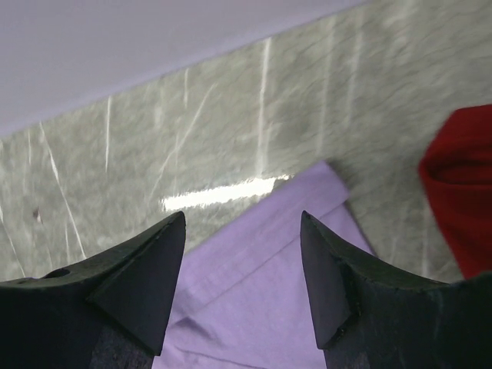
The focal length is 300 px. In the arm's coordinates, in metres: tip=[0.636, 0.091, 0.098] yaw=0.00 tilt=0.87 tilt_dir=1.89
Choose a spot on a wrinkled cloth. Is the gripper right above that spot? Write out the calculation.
Wrinkled cloth: at (455, 168)
Going straight down, the gripper lands at: (282, 201)
Offset right in the picture ≈ 0.107 m
Offset up in the picture ≈ 0.024 m
Picture right, in the arm's axes = (cos(yaw), sin(yaw)) = (cos(0.00), sin(0.00)) = (1.000, 0.000)
Picture up, in the arm's axes = (-sin(yaw), cos(yaw)) = (0.000, 1.000)
Move = offset right × picture right + offset up × picture up = 0.107 × (1.000, 0.000) + 0.024 × (0.000, 1.000) = (0.107, 0.024) m
Target = tip + move = (0.636, 0.091) + (0.107, 0.024) = (0.743, 0.115) m
Length of the move = √(0.107² + 0.024²) = 0.110 m
Lined up (within 0.02 m)? 0.110 ≥ 0.02, so no
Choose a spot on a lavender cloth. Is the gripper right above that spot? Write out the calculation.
Lavender cloth: at (241, 314)
Going straight down, the gripper lands at: (282, 201)
Offset right in the picture ≈ -0.034 m
Offset up in the picture ≈ -0.094 m
Picture right, in the arm's axes = (cos(yaw), sin(yaw)) = (cos(0.00), sin(0.00)) = (1.000, 0.000)
Picture up, in the arm's axes = (-sin(yaw), cos(yaw)) = (0.000, 1.000)
Move = offset right × picture right + offset up × picture up = -0.034 × (1.000, 0.000) + (-0.094) × (0.000, 1.000) = (-0.034, -0.094) m
Target = tip + move = (0.636, 0.091) + (-0.034, -0.094) = (0.602, -0.003) m
Length of the move = √((-0.034)² + (-0.094)²) = 0.100 m
Lined up (within 0.02 m)? 0.100 ≥ 0.02, so no
